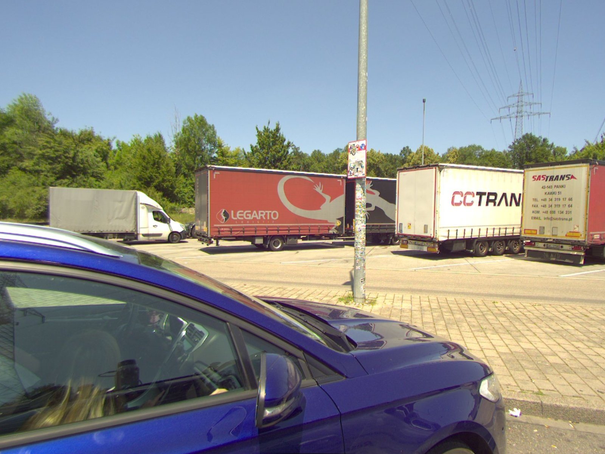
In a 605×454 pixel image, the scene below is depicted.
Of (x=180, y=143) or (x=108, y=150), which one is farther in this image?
(x=108, y=150)

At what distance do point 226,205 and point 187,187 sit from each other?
25.0 meters

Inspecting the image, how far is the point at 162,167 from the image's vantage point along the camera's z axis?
3715cm

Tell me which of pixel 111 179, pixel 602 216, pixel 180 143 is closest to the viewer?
pixel 602 216

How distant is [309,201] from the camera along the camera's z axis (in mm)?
20085

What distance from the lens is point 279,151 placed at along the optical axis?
44.3 m

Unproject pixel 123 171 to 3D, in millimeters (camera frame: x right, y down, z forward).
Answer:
(-18188, -5412, 38337)

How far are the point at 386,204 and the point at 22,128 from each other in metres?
41.3

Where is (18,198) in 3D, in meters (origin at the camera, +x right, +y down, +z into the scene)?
(-21.57, -2.09, 28.82)

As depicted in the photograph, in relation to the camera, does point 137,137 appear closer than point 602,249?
No

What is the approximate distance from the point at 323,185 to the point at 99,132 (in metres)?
41.4

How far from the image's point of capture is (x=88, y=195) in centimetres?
2130

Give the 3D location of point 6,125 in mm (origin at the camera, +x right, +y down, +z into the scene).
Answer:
(-34144, -11338, 43996)

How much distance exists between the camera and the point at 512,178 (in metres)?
18.2

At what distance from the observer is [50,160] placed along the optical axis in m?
36.5

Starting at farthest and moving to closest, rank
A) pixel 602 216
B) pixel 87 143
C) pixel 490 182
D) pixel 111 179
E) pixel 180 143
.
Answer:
pixel 87 143, pixel 180 143, pixel 111 179, pixel 490 182, pixel 602 216

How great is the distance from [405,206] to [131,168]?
3192cm

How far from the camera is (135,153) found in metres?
37.5

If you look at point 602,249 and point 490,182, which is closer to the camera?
point 602,249

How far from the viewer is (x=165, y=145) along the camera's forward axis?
1802 inches

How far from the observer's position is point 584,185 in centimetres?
1387

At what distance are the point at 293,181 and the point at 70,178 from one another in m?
28.3

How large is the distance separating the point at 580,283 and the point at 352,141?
26.3 feet
